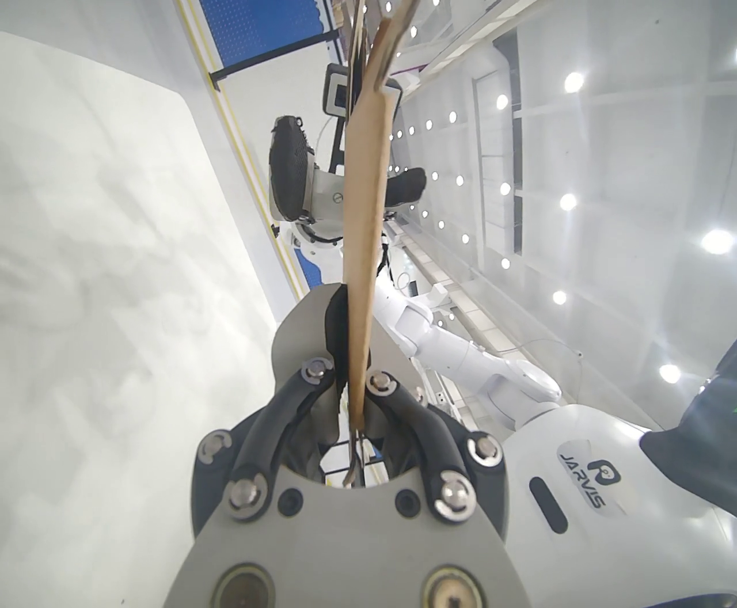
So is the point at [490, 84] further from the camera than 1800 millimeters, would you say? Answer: yes
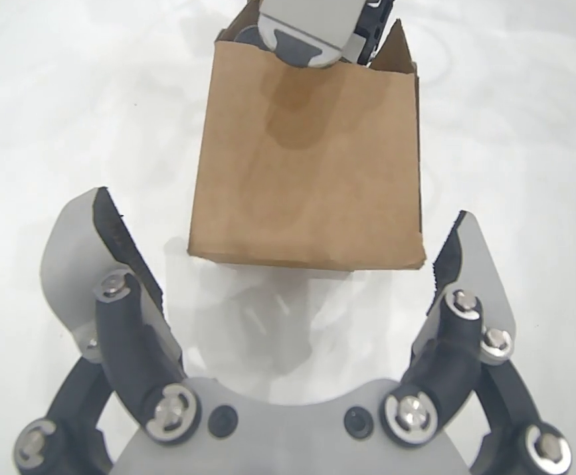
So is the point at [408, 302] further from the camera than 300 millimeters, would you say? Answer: no
